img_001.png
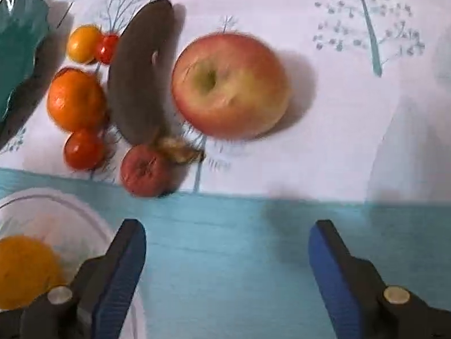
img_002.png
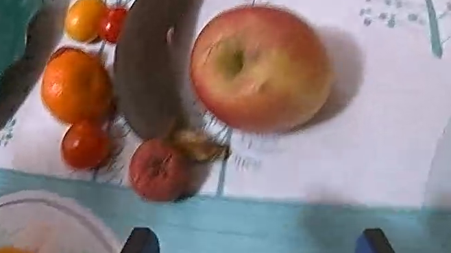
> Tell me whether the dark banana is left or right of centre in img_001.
left
